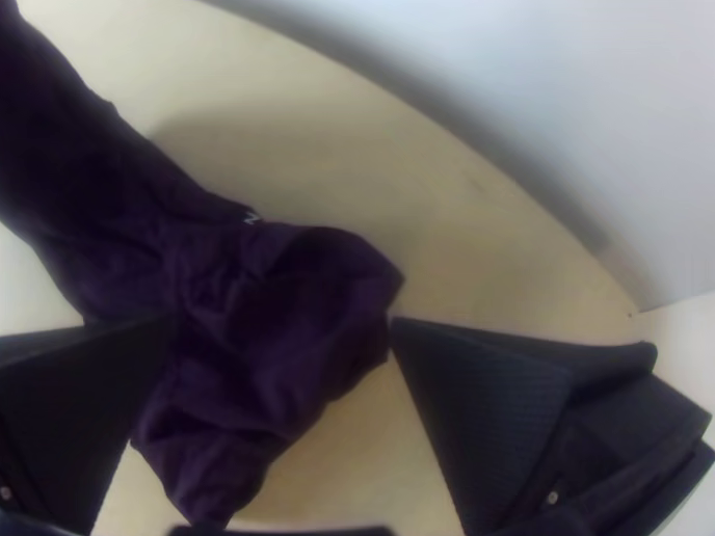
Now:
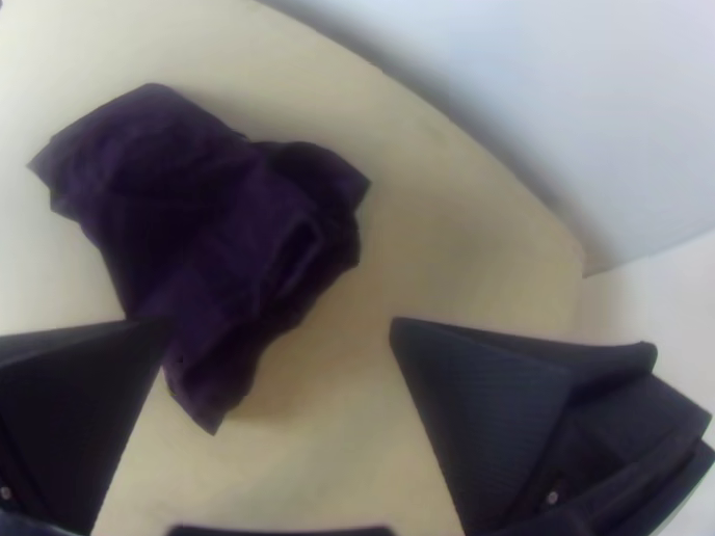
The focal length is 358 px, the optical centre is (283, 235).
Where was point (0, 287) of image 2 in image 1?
out of view
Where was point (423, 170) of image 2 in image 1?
[466, 238]
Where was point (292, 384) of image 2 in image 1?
[304, 489]
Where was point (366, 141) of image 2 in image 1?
[399, 206]
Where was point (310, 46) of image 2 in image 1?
[332, 84]
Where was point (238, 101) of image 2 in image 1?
[246, 159]
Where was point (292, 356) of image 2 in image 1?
[305, 462]
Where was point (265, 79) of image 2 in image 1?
[279, 130]
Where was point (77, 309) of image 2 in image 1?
hidden
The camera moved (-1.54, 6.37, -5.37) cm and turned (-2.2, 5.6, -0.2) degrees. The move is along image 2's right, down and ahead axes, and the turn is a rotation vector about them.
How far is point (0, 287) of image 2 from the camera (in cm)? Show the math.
Same point in image 1: out of view, so can't triangulate
Depth by eye ≈ 27.6 cm
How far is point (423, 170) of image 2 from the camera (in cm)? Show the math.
Same point in image 1: (466, 238)
Lens distortion: too large to triangulate
Depth by eye ≈ 37.5 cm
